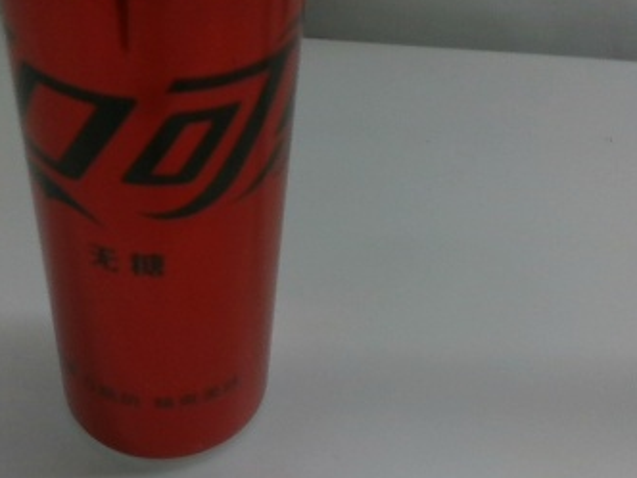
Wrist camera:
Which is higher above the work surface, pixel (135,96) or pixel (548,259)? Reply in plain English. Pixel (135,96) is higher.
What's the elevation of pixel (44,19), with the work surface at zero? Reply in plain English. Its height is 127 mm.
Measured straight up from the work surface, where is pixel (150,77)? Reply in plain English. Its height is 120 mm.
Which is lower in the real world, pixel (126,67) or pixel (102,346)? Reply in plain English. It's pixel (102,346).
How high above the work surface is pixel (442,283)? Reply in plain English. Its height is 0 mm.
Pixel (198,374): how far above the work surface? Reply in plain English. It's 36 mm up.
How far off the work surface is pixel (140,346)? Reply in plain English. Its height is 50 mm.
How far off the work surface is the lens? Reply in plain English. The camera is at 199 mm.
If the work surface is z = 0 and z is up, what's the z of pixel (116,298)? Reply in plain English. Its height is 65 mm.
